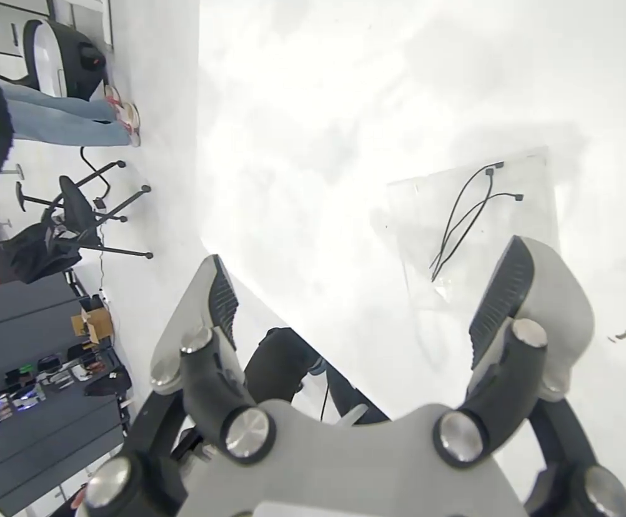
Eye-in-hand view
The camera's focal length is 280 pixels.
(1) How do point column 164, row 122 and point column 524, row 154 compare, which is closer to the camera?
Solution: Point column 524, row 154.
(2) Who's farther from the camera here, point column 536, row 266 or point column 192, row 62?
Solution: Point column 192, row 62.
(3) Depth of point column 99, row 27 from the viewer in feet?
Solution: 6.9 feet.
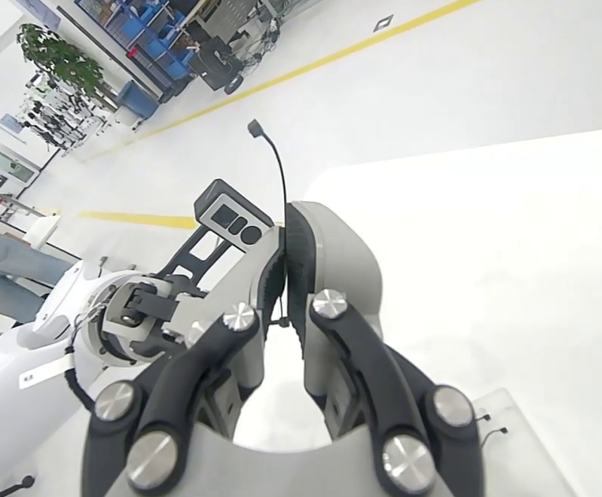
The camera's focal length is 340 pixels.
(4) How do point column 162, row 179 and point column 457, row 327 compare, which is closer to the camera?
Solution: Point column 457, row 327.
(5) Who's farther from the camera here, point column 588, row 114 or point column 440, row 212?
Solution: Point column 588, row 114.
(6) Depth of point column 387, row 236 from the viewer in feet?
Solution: 1.5 feet.
